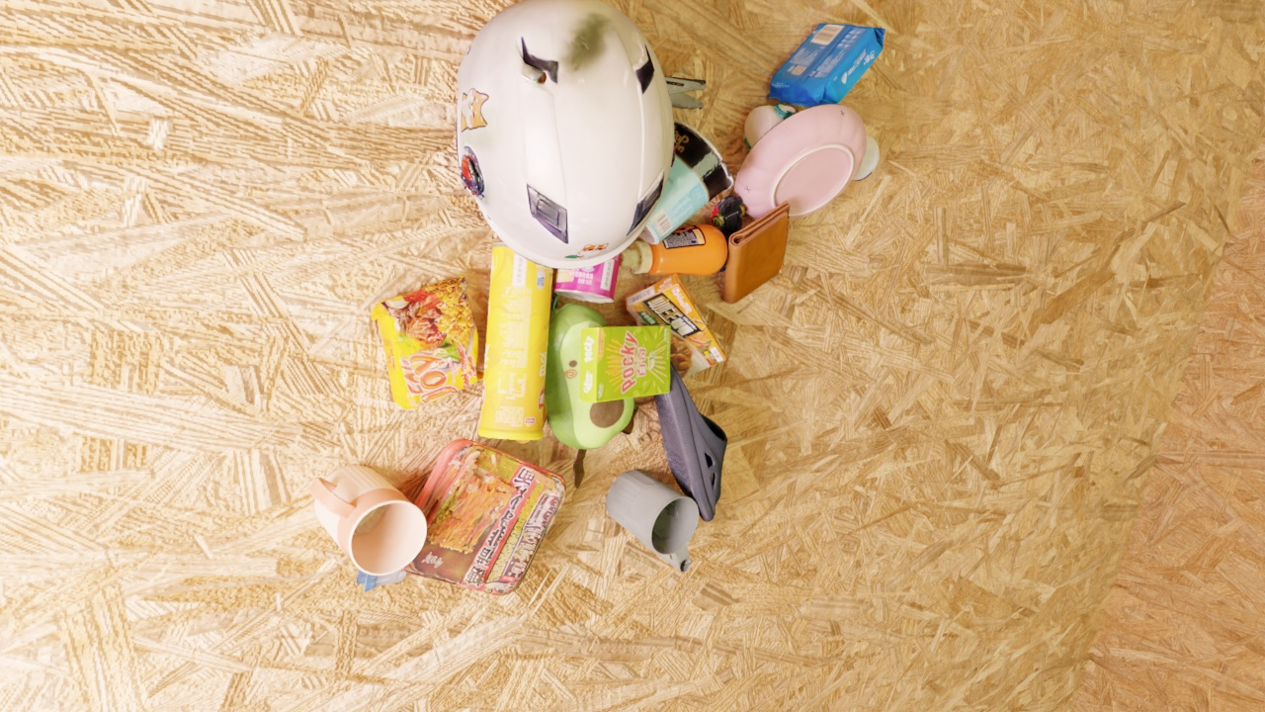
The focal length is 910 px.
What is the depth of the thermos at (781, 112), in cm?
123.5
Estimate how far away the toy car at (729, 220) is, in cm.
120.7
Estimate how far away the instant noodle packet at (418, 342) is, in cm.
97.9
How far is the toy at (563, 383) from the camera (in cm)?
110.1
